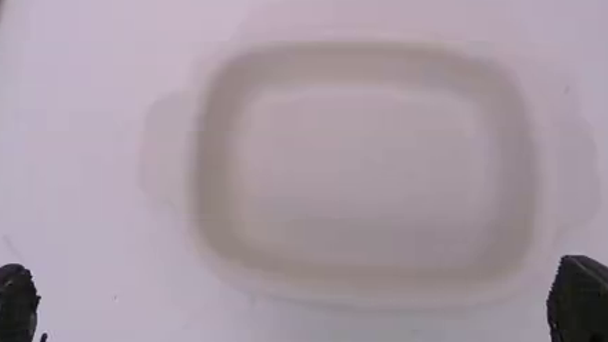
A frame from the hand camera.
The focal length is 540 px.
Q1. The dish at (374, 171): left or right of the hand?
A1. right

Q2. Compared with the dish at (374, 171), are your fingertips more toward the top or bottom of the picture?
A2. bottom

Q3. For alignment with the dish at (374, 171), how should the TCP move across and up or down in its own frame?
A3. right by 0.048 m, down by 0.110 m

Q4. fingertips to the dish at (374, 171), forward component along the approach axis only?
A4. 0.201 m

